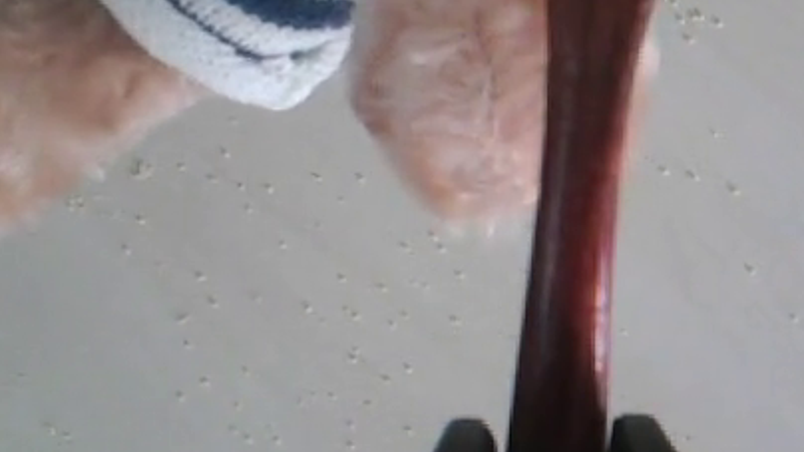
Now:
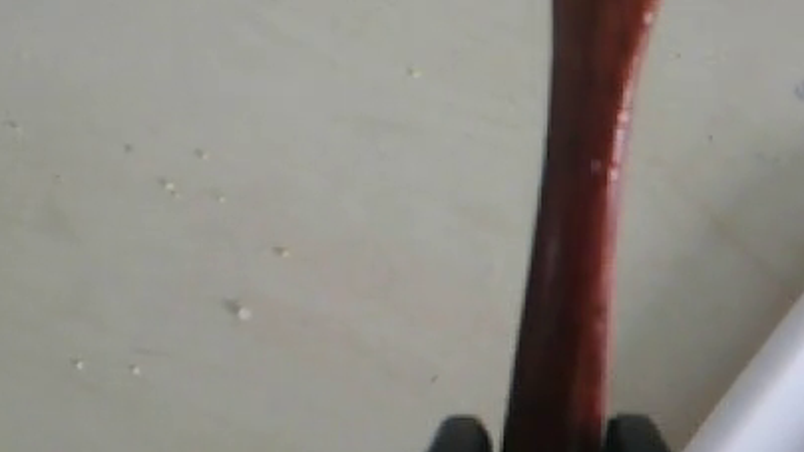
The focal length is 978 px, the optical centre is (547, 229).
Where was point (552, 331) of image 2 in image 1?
moved
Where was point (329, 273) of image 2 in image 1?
out of view
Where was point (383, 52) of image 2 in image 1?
out of view
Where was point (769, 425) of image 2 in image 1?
out of view
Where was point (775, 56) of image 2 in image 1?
out of view
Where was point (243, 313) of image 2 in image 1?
out of view
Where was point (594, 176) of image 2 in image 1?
moved
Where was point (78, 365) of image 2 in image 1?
out of view
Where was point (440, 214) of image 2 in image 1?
out of view
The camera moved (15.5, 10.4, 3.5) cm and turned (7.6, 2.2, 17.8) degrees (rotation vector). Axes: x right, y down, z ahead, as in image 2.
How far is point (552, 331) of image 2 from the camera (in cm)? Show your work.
In image 1: it moved, so can't triangulate
Depth ~ 10.3 cm
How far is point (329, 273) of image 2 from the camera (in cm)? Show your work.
In image 1: out of view, so can't triangulate
Depth ~ 23.2 cm
